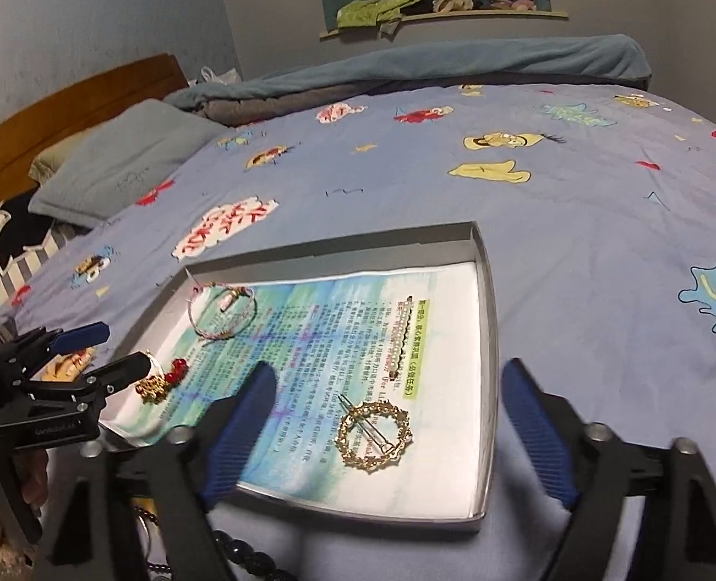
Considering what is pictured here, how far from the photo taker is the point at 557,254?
228 millimetres

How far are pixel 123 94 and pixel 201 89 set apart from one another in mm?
427

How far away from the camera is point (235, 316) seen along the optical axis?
0.284 meters

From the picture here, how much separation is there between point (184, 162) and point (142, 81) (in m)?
0.890

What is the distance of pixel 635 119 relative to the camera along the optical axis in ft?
1.413

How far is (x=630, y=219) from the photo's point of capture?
23.0 centimetres

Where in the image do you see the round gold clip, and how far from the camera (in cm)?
[374,433], 16.5 cm

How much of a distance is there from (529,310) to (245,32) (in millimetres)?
2615

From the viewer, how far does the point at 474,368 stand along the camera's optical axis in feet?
0.572

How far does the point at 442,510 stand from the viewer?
0.399 feet

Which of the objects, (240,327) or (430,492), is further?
(240,327)

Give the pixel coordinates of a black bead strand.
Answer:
(274,573)

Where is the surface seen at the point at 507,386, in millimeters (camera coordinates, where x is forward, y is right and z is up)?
(104, 50, -33)

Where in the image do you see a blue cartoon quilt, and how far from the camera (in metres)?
(610, 247), 0.215 metres

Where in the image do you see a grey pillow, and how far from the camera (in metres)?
(113, 165), 0.751 metres

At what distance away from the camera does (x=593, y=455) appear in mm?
60

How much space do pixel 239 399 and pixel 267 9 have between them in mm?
2571

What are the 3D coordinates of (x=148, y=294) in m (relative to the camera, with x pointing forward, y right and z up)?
(0.364, -0.262, -0.007)

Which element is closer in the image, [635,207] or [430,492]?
[430,492]

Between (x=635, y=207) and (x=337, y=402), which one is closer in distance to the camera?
(x=337, y=402)

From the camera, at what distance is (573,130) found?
424 mm
